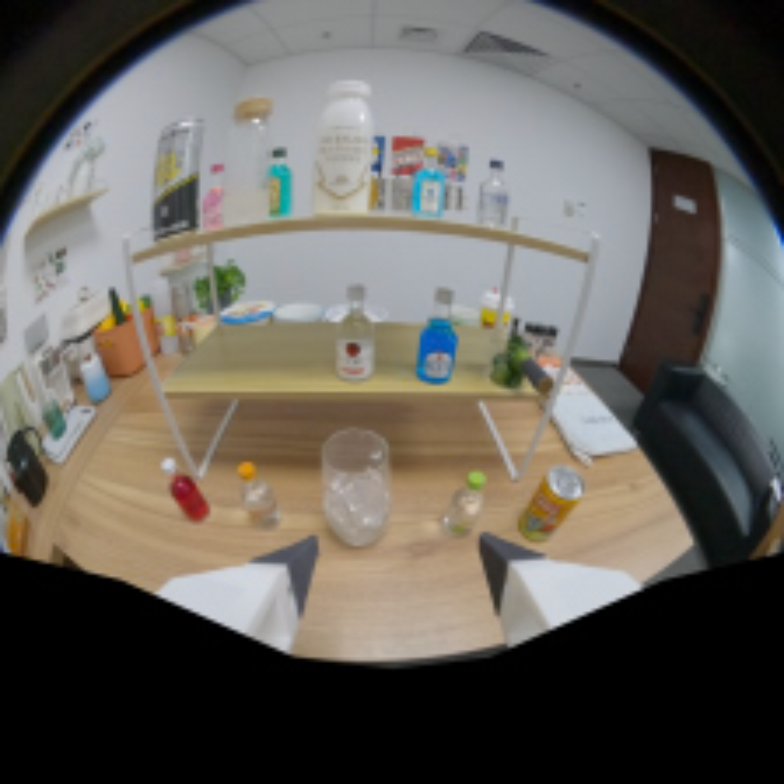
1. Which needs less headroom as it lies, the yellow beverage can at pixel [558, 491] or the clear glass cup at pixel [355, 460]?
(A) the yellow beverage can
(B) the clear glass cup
A
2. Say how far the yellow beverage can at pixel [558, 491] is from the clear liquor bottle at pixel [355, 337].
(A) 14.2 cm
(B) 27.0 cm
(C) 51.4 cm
B
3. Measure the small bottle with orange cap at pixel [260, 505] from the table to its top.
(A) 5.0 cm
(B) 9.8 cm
B
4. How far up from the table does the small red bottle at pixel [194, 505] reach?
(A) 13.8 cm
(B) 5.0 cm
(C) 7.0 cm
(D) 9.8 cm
D
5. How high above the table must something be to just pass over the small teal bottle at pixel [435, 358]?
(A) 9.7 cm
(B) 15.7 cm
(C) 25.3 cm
C
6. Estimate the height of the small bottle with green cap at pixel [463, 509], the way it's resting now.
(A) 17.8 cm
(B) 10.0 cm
B
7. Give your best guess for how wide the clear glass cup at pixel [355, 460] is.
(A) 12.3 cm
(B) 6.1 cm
B
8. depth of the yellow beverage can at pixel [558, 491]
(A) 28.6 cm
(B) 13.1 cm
A
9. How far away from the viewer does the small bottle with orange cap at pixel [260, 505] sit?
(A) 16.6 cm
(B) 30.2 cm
B
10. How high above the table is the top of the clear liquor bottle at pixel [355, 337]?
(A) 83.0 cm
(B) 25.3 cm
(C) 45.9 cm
B
